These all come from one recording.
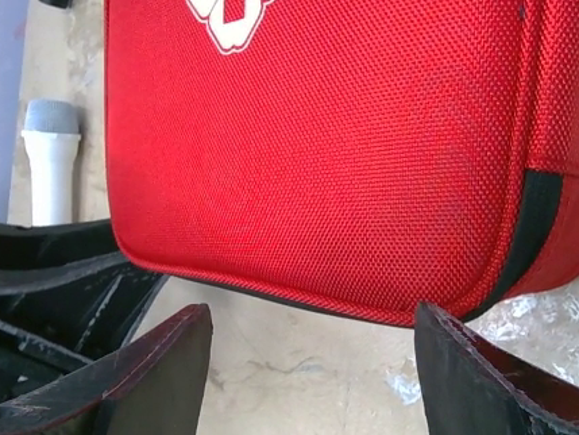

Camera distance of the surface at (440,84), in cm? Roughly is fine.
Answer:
~15 centimeters.
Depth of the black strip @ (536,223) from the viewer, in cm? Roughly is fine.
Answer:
~14 centimeters.
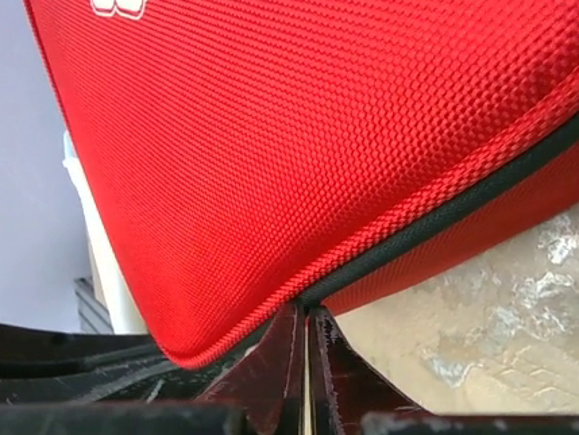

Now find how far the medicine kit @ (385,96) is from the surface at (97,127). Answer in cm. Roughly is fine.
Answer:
~14 centimeters.
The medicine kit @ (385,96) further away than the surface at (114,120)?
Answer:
No.
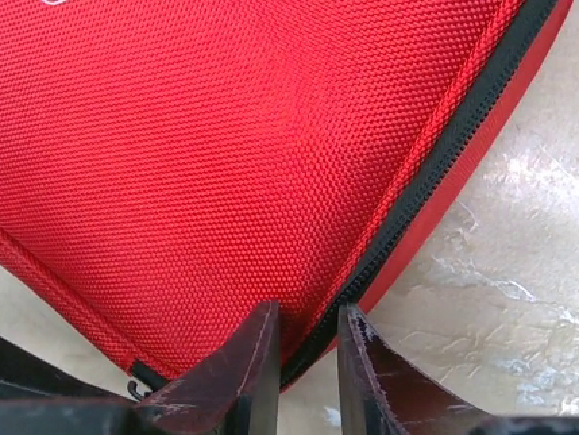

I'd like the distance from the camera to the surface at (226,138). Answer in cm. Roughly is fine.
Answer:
~15 centimeters.
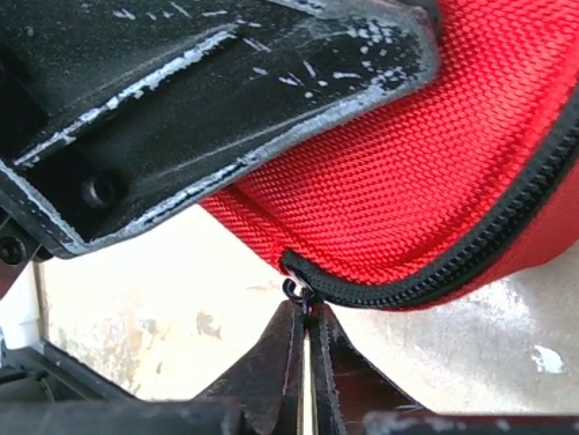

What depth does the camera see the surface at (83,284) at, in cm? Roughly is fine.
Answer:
~39 centimeters.
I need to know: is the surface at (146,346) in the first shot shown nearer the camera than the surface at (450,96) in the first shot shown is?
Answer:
Yes.
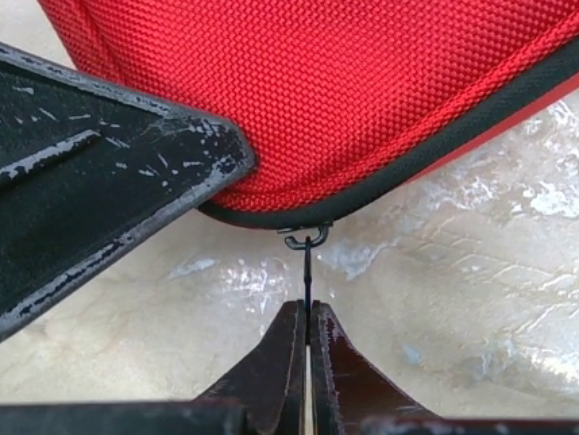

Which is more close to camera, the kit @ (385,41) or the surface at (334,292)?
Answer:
The kit @ (385,41).
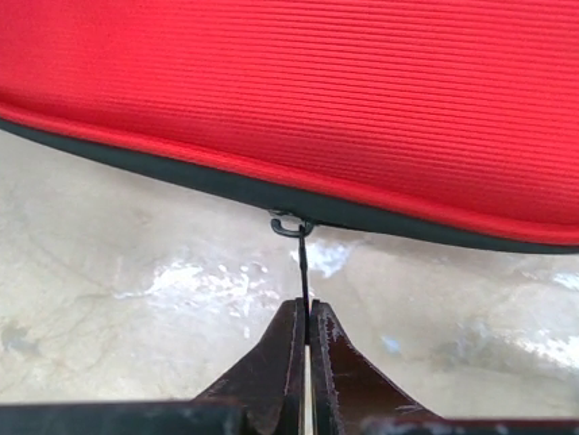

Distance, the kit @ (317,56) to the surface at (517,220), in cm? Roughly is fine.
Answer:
~6 centimeters.
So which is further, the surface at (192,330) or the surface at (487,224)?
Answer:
The surface at (192,330).
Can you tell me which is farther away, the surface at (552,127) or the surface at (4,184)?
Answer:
The surface at (4,184).
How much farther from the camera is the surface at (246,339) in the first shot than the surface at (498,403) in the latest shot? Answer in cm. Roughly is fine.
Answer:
15 centimeters.
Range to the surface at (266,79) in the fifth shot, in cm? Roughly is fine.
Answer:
~12 centimeters.
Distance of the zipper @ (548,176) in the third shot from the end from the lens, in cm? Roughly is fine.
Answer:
~9 centimeters.
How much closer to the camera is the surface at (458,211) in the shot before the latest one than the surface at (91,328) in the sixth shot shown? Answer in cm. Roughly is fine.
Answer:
5 centimeters.
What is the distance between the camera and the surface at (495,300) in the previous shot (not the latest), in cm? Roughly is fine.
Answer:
~20 centimeters.
